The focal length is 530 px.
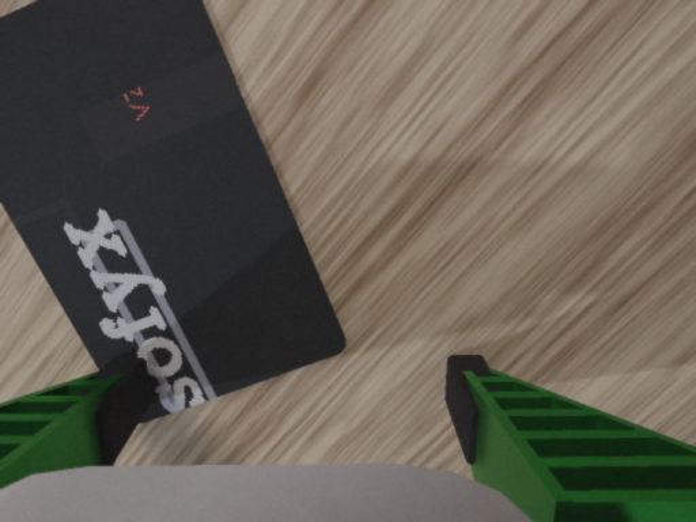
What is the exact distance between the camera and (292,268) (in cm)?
11.2

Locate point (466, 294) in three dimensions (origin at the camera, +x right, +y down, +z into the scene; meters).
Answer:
(0.026, 0.007, 0.115)

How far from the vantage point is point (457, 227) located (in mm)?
110

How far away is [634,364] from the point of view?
0.120 meters

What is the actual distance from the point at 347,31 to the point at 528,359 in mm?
79

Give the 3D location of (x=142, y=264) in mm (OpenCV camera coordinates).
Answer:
(-43, 1, 111)

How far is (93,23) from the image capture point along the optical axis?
0.098 m

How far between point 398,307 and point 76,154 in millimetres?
72

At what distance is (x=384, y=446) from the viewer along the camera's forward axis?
0.126 meters

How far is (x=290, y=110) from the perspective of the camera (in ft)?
0.339

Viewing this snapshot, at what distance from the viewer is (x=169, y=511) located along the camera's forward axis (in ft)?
0.152

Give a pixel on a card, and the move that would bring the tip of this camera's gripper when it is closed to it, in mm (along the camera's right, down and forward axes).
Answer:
(154, 199), offset (-28, -39, -12)

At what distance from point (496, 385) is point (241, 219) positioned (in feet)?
0.200

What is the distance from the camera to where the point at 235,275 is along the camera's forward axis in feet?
0.368
